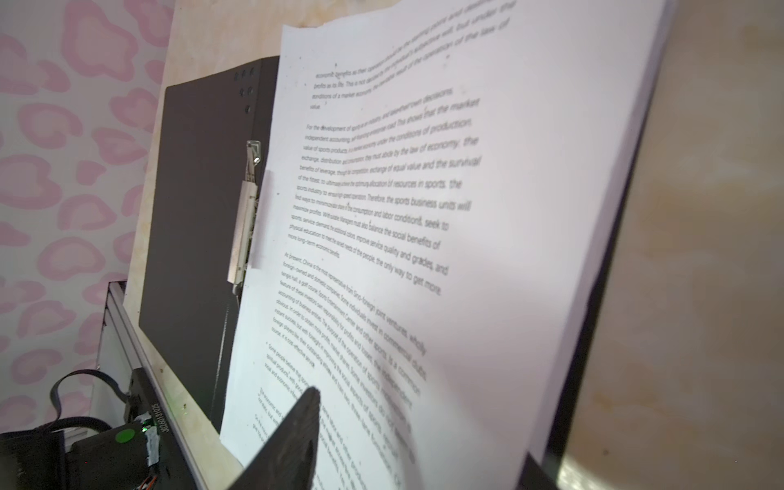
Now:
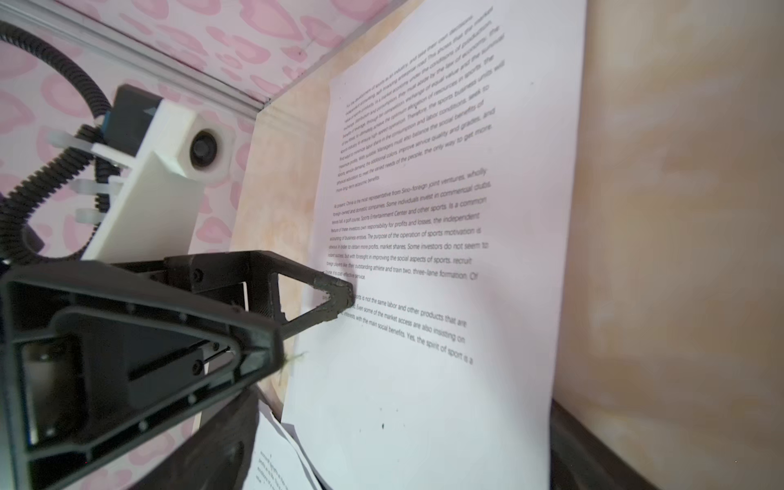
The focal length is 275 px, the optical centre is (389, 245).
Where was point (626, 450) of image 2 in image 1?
out of view
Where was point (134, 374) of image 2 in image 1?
out of view
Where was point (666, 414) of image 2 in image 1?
out of view
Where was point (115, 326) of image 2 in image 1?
out of view
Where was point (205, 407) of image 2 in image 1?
moved
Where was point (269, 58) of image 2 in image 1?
out of view
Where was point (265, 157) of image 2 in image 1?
out of view
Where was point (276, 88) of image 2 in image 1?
out of view
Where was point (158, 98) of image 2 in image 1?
out of view
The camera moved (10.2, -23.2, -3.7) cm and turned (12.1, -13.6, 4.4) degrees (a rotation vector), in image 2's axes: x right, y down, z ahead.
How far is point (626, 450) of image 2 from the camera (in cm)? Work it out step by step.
Same point in image 1: out of view, so can't triangulate
Depth ≈ 7.7 cm
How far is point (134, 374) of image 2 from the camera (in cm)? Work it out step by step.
Same point in image 1: out of view, so can't triangulate
Depth ≈ 10.1 cm
